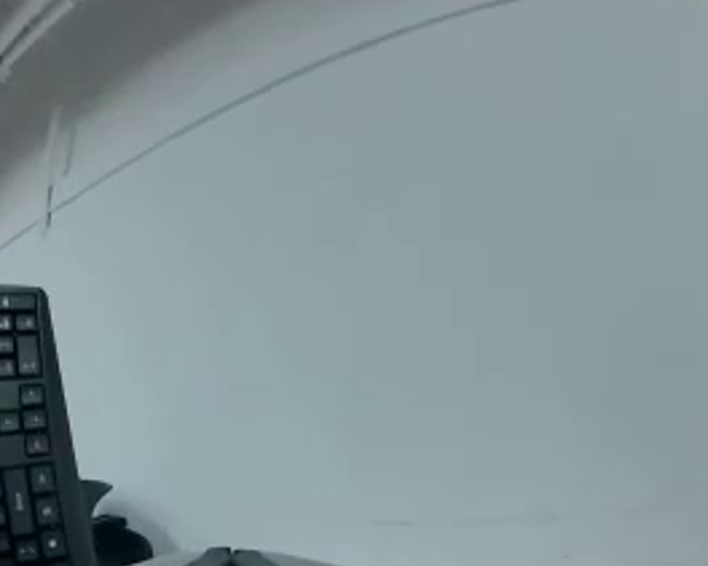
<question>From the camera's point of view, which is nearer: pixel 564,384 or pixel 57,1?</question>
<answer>Pixel 564,384</answer>
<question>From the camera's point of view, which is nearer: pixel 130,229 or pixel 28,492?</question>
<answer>Pixel 28,492</answer>
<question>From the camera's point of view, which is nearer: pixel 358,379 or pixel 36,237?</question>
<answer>Pixel 358,379</answer>
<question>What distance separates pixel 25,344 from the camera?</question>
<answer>24.9 cm</answer>
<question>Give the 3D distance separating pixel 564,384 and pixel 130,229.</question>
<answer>110.8 cm</answer>
